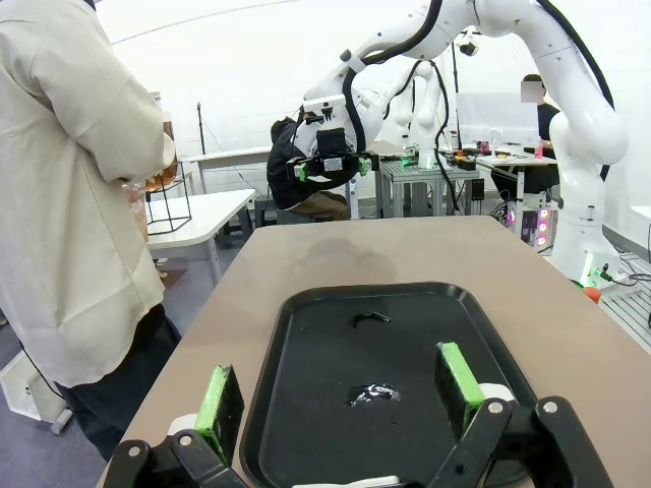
- Work out how far the point at <485, 72> is from the camera's viewpoint. [metres]
= 3.45
- Say whether the point at <640, 169> sits closer to the lens than the point at <252, 19> does. Yes or no?
= Yes.
- How far from the camera would you say the point at <279, 98> is? [metres]
= 3.73
- If I'm looking through this camera, how far away is the point at <36, 288>? [metres]
= 0.36
